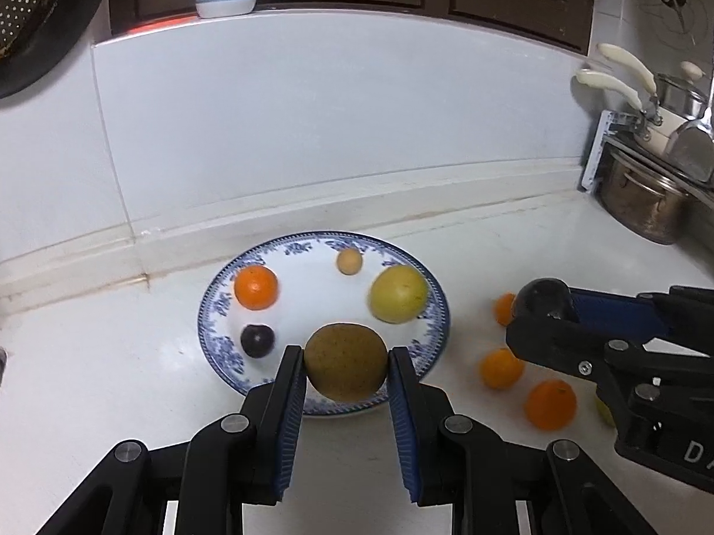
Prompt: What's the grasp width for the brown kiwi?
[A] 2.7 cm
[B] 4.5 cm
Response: A

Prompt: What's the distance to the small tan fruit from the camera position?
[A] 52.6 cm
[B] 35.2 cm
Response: B

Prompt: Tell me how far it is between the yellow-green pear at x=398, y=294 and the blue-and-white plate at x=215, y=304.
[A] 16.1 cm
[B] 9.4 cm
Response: A

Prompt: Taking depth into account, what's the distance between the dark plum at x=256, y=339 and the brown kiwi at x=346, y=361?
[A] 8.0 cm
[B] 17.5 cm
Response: B

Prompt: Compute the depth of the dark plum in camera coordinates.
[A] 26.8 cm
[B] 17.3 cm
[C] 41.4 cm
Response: A

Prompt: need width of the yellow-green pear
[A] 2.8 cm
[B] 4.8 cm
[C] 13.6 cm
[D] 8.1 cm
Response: B

